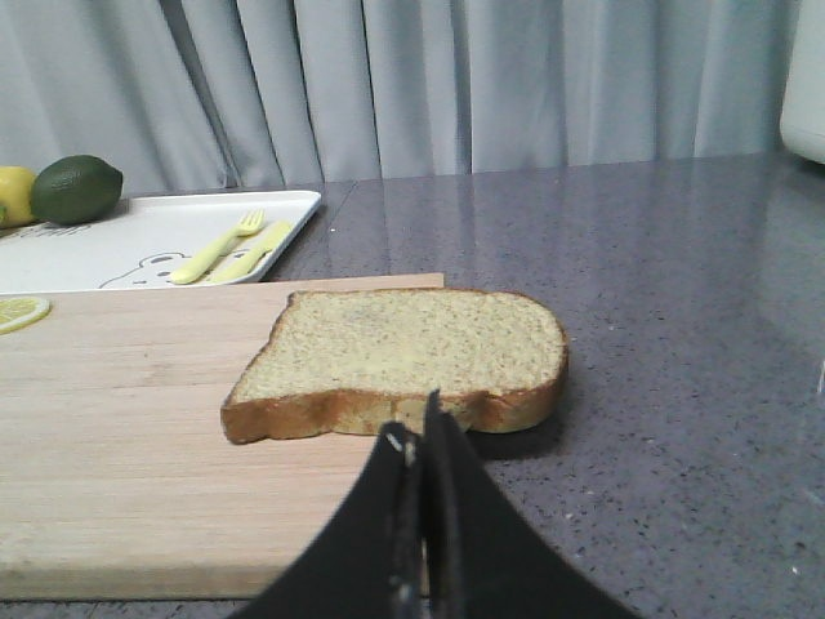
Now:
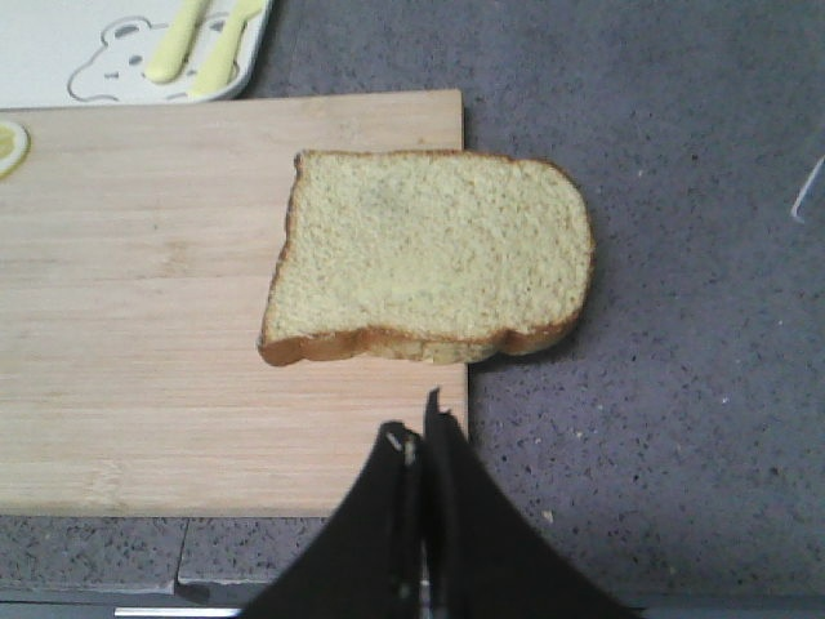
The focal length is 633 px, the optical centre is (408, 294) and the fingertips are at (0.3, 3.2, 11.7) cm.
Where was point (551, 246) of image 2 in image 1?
[524, 341]
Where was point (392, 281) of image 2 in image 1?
[367, 362]
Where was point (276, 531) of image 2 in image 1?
[201, 615]
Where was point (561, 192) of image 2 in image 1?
[532, 311]
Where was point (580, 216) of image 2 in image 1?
[551, 324]
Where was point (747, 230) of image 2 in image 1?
[721, 361]
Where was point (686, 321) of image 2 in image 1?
[674, 425]
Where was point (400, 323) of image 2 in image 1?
[371, 386]
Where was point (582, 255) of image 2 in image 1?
[554, 347]
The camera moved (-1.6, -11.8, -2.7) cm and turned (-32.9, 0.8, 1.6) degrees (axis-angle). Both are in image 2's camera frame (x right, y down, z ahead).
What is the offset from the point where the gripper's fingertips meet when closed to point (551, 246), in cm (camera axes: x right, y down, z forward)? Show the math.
In image 1: (524, 341)
Lens distortion: small
Without the rotation = (524, 341) rotated by (32.9, -0.8, -1.6) degrees = (526, -55)
Shift in y = -55 - 246 = -301 px
Pixels from centre = -55 - 294 = -349 px
Depth = (focal length * move down - pixels from centre * move ahead) / shift = (633 * (-11.8) - (-349) * (-2.7)) / (-301) = (-7469.4 - 942.3) / (-301) = -8411.7 / (-301) = 27.9 cm
Right of the camera = (x - centre x) * depth / focal length = (551 - 408) * 27.9 / 633 = 6.3 cm
Down from the camera = (y - centre y) * depth / focal length = (246 - 294) * 27.9 / 633 = -2.1 cm
From the fingertips = (right, down, depth) - fingertips = (6.3, -2.1, 27.9) - (0.3, 3.2, 11.7) = (6.0, -5.3, 16.2) cm
If I closed now, would that point be between the fingertips? no
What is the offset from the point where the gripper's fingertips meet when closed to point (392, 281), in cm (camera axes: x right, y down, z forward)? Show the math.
In image 1: (367, 362)
Lens distortion: small
Without the rotation = (367, 362) rotated by (32.9, -0.8, -1.6) degrees = (349, -24)
Shift in y = -24 - 281 = -305 px
Pixels from centre = -24 - 294 = -318 px
Depth = (focal length * move down - pixels from centre * move ahead) / shift = (633 * (-11.8) - (-318) * (-2.7)) / (-305) = (-7469.4 - 858.6) / (-305) = -8328 / (-305) = 27.3 cm
Right of the camera = (x - centre x) * depth / focal length = (392 - 408) * 27.3 / 633 = -0.7 cm
Down from the camera = (y - centre y) * depth / focal length = (281 - 294) * 27.3 / 633 = -0.6 cm
From the fingertips = (right, down, depth) - fingertips = (-0.7, -0.6, 27.3) - (0.3, 3.2, 11.7) = (-1.0, -3.8, 15.6) cm
If I closed now, would that point be between the fingertips? no
